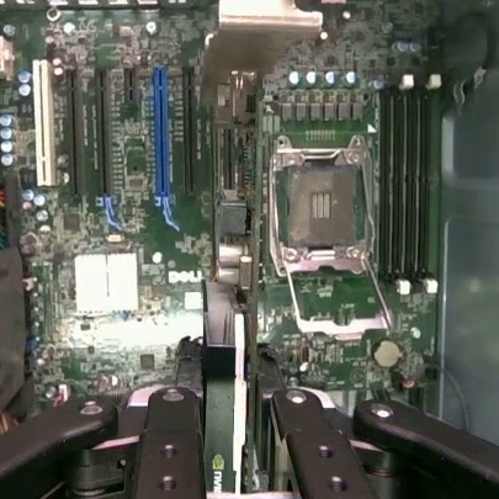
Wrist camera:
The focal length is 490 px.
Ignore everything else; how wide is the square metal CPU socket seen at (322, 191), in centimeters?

5.0

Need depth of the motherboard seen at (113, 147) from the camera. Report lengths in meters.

0.349

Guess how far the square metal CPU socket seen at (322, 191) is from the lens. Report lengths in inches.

14.0

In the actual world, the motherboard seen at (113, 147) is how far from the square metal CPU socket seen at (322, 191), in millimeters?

155

